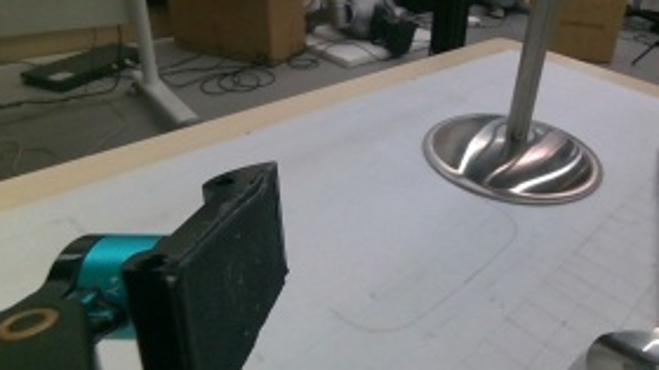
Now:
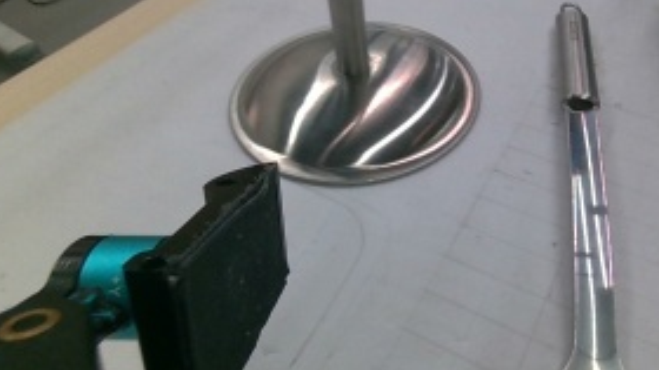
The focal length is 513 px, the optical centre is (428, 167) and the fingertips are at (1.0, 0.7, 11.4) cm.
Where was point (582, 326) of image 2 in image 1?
out of view
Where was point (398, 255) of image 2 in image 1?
[540, 245]
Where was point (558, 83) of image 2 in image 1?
out of view
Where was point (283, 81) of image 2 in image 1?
[460, 133]
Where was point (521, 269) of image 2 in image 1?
[628, 272]
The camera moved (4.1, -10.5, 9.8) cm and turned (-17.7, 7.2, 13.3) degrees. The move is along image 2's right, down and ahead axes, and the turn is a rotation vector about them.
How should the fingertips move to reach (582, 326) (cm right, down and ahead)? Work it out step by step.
Match in image 1: out of view, so can't triangulate
Depth by eye ≈ 20.9 cm
Right of the camera = (x - centre x) × depth / focal length = (582 - 428) × 20.9 / 513 = 6.3 cm
Down from the camera = (y - centre y) × depth / focal length = (326 - 167) × 20.9 / 513 = 6.5 cm
From the fingertips = (right, down, depth) - fingertips = (6.3, 6.5, 20.9) - (1.0, 0.7, 11.4) = (5.3, 5.8, 9.5) cm
Would closing now pinch that exact spot? no
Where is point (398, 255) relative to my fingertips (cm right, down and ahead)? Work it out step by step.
Match in image 1: (540, 245)
Lens distortion: small
With the camera's turn undone = (540, 245) rotated by (17.7, -7.2, -13.3) degrees = (471, 66)
Disparity in y = 66 - 255 = -189 px
Pixels from centre = 66 - 167 = -101 px
Depth = (focal length × move down - pixels from centre × move ahead) / disparity = (513 × (-10.5) - (-101) × 9.8) / (-189) = (-5386.5 - (-989.8)) / (-189) = -4396.7 / (-189) = 23.3 cm
Right of the camera = (x - centre x) × depth / focal length = (398 - 428) × 23.3 / 513 = -1.4 cm
Down from the camera = (y - centre y) × depth / focal length = (255 - 167) × 23.3 / 513 = 4.0 cm
From the fingertips = (right, down, depth) - fingertips = (-1.4, 4.0, 23.3) - (1.0, 0.7, 11.4) = (-2.4, 3.3, 11.9) cm
Would closing now pinch that exact spot? no
